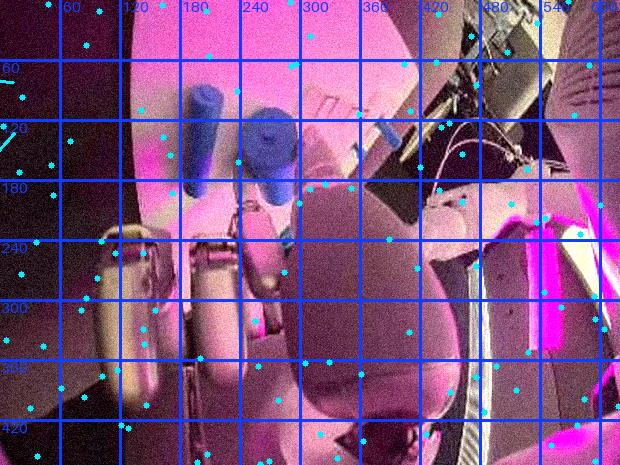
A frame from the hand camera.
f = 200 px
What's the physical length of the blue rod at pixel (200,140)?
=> about 4.8 cm
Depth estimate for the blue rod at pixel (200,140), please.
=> about 8.0 cm
